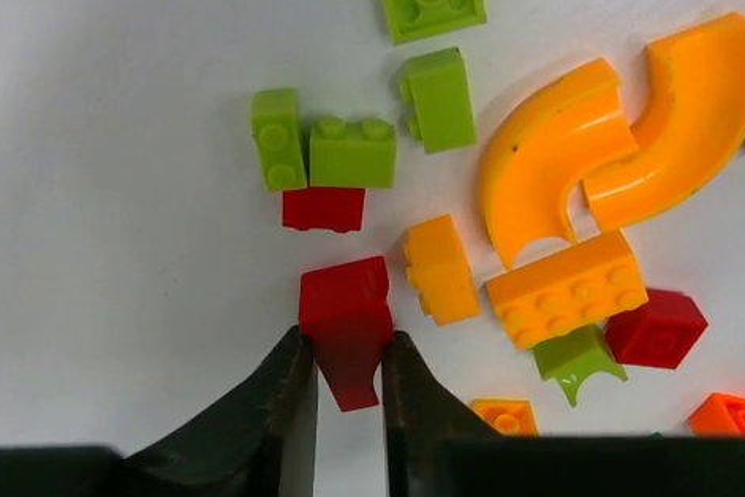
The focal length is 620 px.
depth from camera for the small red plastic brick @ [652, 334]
14.2 cm
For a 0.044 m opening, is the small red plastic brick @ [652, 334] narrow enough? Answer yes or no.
Yes
